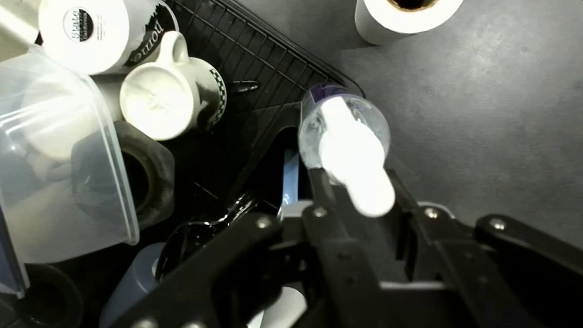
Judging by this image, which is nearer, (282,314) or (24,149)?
(24,149)

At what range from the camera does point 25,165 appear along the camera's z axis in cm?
26.9

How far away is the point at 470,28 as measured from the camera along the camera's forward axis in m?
0.42

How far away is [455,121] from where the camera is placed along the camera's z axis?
451 mm

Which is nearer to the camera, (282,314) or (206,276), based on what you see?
(206,276)

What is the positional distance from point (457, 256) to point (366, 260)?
2.4 centimetres

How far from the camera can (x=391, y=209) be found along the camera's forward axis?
148mm

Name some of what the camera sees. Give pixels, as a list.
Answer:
- clear plastic container (52, 159)

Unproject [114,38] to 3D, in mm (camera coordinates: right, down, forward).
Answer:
(-153, -109, 326)

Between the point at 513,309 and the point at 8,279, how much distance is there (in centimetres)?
32.5

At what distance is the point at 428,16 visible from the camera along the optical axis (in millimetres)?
239

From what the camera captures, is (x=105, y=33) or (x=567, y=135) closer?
(x=105, y=33)

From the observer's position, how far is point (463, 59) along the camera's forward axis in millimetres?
433

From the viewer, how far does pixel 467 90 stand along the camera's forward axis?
440mm

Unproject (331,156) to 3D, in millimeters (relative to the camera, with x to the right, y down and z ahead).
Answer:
(18, -3, 175)

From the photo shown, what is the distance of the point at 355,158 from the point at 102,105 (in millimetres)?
221

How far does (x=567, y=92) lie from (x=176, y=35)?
1.409ft

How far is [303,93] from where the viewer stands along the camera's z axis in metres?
0.44
